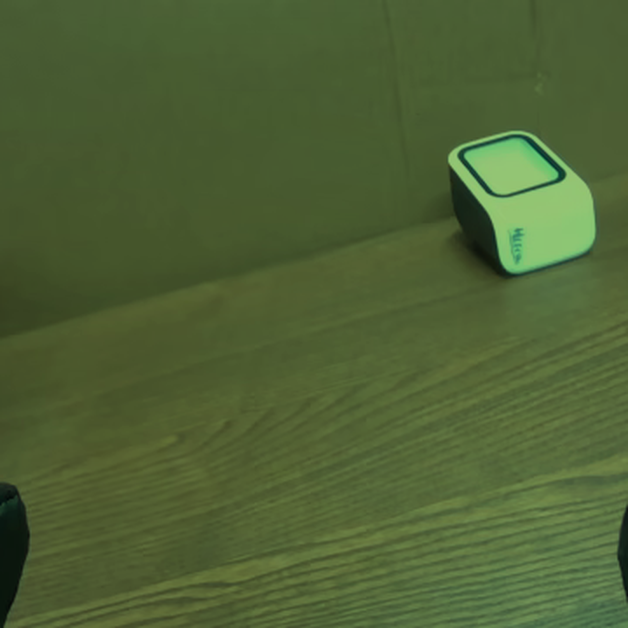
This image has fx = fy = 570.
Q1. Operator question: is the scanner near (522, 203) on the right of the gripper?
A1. yep

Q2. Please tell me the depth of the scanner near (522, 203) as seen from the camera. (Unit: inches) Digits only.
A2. 18.5

